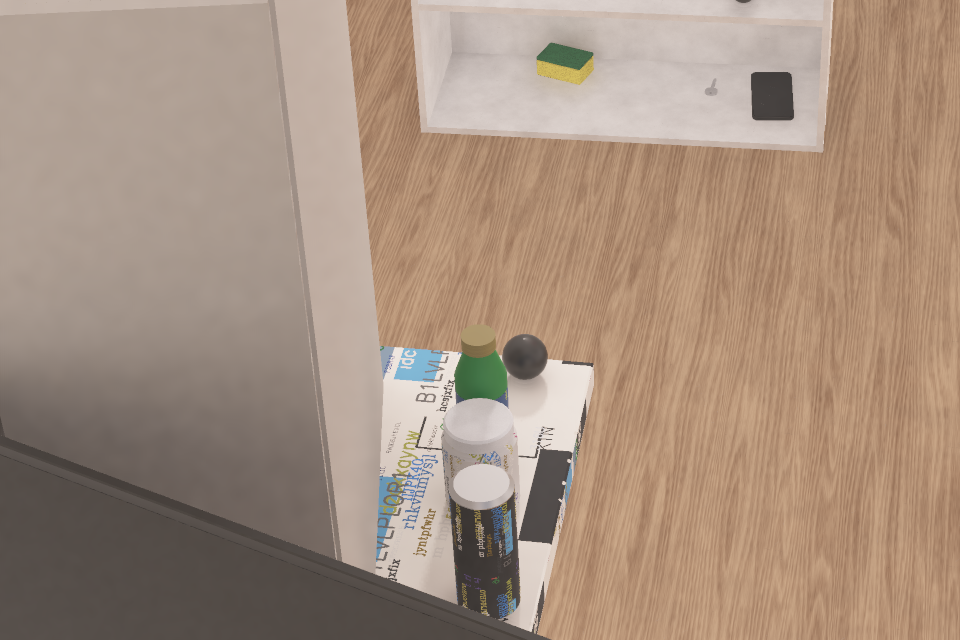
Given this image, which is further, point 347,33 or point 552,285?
point 552,285

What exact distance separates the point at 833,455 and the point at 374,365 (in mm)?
1375

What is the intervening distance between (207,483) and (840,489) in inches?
69.57

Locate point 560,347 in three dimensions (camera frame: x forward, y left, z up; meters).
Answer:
(3.441, -0.124, -0.042)

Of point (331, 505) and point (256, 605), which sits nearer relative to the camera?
point (256, 605)

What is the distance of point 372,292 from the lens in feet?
6.573

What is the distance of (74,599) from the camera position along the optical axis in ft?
4.819

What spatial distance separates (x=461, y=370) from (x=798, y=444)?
1396 mm

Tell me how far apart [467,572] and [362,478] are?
0.377 ft

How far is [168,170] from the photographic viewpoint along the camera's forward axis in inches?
54.33

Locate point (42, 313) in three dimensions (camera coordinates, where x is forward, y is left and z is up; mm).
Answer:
(1448, 283, 4)

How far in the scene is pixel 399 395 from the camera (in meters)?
2.083

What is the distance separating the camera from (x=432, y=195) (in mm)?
3780

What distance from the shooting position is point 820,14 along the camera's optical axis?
368.2 cm

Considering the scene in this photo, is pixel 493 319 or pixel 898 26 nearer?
pixel 493 319

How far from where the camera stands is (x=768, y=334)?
3.441 meters

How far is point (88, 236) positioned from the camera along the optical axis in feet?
4.628
